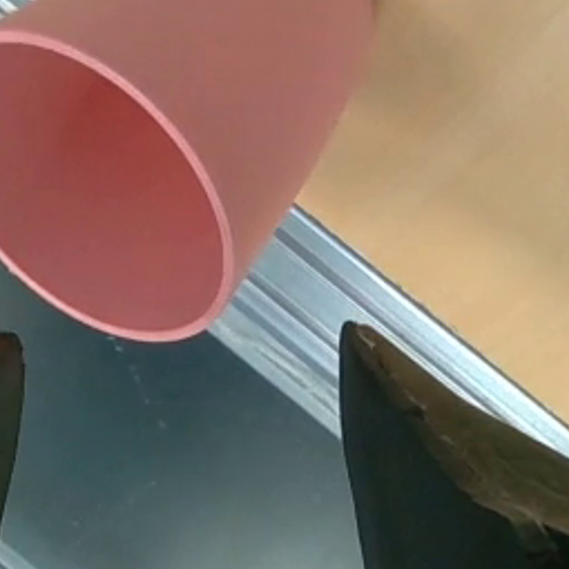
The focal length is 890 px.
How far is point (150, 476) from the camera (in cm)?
48.0
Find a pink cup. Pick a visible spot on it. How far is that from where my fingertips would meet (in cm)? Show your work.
Where the fingertips would meet: at (178, 348), depth ≈ 14.9 cm
Pink cup: at (132, 128), depth ≈ 22.7 cm
Ahead = object depth - fingertip depth = 22.7 - 14.9 = 7.8 cm
Right of the fingertips ≈ -1.5 cm
Down from the fingertips ≈ -4.6 cm
Distance = √(ahead² + right² + down²) = √(7.8² + (-1.5)² + (-4.6)²) = 9.2 cm
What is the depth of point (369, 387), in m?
0.121
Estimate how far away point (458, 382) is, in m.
0.311
